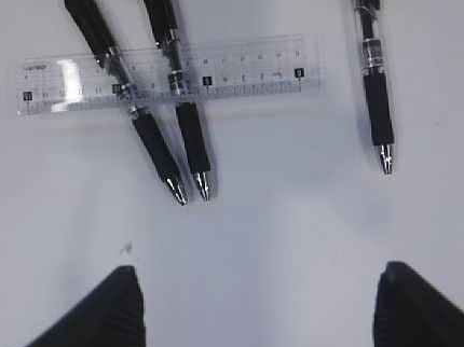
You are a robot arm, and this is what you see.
Hey, if the robot just pushed the gripper straight forward, would it end up more than 2 centimetres off from the pens at [177, 91]? Return a boolean. Answer: true
Would the fingertips end up beyond the pens at [177, 91] if the gripper moved forward exactly 33 centimetres? Return a boolean. Answer: true
From the ruler at [235, 66] to the pens at [177, 91]: what is the 3D move in camera-relative left/right, up/down and forward/back? Answer: left 3.2 centimetres / down 1.4 centimetres / back 0.1 centimetres
